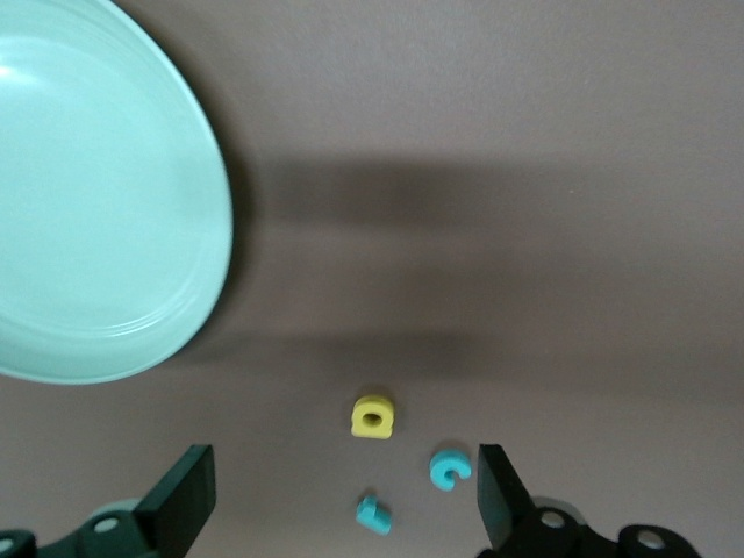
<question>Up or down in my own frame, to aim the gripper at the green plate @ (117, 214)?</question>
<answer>up</answer>
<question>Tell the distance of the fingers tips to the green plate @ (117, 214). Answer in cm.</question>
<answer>16.8 cm</answer>
